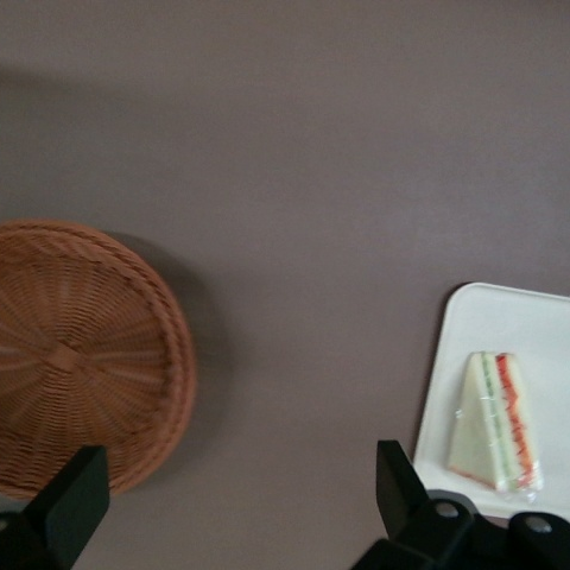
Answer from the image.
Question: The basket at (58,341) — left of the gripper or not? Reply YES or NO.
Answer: YES

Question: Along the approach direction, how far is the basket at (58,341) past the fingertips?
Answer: 12.7 inches

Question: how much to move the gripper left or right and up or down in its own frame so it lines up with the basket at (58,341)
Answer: 9.9 inches left, 2.2 inches down

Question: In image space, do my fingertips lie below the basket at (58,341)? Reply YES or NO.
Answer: YES

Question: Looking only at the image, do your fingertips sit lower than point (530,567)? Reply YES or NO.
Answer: NO

